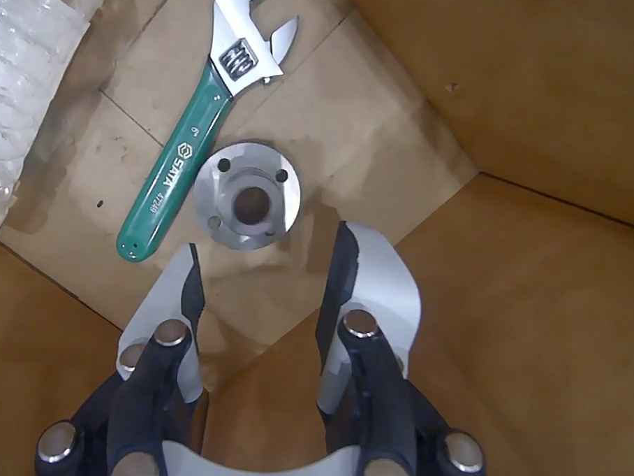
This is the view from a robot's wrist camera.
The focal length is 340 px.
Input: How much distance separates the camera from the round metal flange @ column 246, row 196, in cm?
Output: Looks like 16.6 centimeters.
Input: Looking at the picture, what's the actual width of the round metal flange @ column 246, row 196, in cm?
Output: I'd estimate 5.6 centimeters.
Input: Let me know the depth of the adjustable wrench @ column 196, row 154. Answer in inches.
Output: Close to 6.3 inches.
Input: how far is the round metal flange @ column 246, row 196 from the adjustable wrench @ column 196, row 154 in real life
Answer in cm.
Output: Roughly 3.1 centimeters in a straight line.
